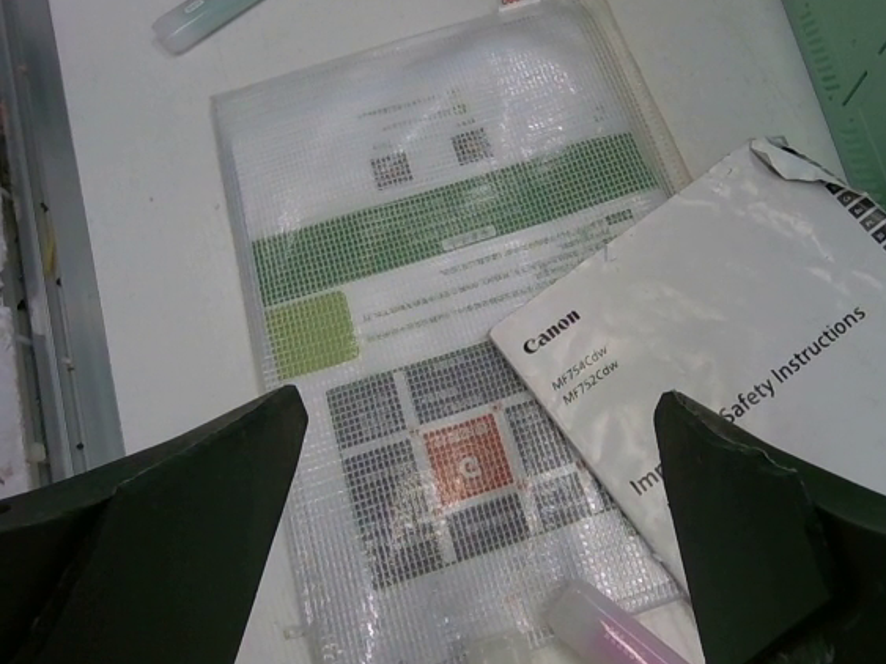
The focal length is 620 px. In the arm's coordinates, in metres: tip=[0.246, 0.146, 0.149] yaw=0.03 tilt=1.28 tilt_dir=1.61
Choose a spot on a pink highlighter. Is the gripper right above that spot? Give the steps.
Pink highlighter: at (627, 655)
Where the gripper would land: (492, 488)
Gap right in the image ~ 0.054 m
Gap up in the image ~ -0.065 m
Image right, in the arm's axes = (cos(yaw), sin(yaw)) = (cos(0.03), sin(0.03)) = (1.000, 0.030)
Image up, in the arm's axes = (-sin(yaw), cos(yaw)) = (-0.030, 1.000)
Move = gap right * image right + gap up * image up = 0.054 * (1.000, 0.030) + (-0.065) * (-0.030, 1.000) = (0.056, -0.063) m
New position = tip + move = (0.246, 0.146) + (0.056, -0.063) = (0.302, 0.083) m
Length of the move = sqrt(0.056**2 + (-0.063)**2) = 0.084 m
Lined up (within 0.02 m)? 0.084 >= 0.02, so no
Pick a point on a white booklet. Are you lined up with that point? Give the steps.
White booklet: at (767, 296)
Where the gripper would land: (492, 488)
Gap right in the image ~ 0.125 m
Gap up in the image ~ 0.084 m
Image right, in the arm's axes = (cos(yaw), sin(yaw)) = (cos(0.03), sin(0.03)) = (1.000, 0.030)
Image up, in the arm's axes = (-sin(yaw), cos(yaw)) = (-0.030, 1.000)
Move = gap right * image right + gap up * image up = 0.125 * (1.000, 0.030) + 0.084 * (-0.030, 1.000) = (0.122, 0.088) m
New position = tip + move = (0.246, 0.146) + (0.122, 0.088) = (0.368, 0.234) m
Length of the move = sqrt(0.122**2 + 0.088**2) = 0.150 m
Lined up (within 0.02 m)? 0.150 >= 0.02, so no
